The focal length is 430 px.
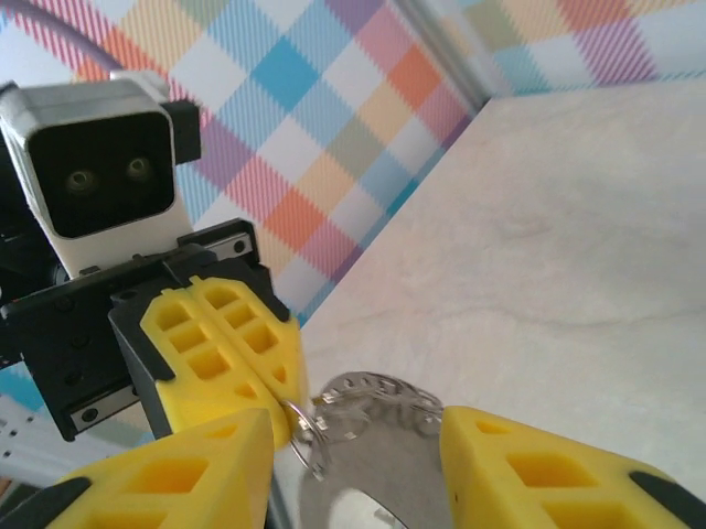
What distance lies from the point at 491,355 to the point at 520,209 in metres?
0.21

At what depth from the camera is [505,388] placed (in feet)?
1.40

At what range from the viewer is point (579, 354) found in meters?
0.39

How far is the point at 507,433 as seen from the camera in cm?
7.6

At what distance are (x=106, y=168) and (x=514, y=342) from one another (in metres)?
0.42

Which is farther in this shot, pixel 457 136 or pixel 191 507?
pixel 457 136

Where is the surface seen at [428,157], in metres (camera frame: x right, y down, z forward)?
(0.161, -0.218, 0.864)

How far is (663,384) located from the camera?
0.33m

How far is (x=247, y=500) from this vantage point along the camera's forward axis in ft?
0.24

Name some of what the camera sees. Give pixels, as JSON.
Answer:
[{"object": "keyring", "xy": [308, 439]}]

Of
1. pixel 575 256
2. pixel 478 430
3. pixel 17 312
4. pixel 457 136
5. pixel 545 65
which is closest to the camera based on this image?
pixel 478 430

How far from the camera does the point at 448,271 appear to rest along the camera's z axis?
59.4 centimetres

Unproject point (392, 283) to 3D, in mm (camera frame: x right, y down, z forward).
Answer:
(68, 27, 669)

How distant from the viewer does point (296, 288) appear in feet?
2.71

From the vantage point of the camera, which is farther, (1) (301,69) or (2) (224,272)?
(1) (301,69)

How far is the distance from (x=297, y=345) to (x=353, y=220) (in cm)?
70.2

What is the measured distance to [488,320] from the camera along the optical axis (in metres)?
0.49

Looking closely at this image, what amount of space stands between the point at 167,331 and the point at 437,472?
0.324ft
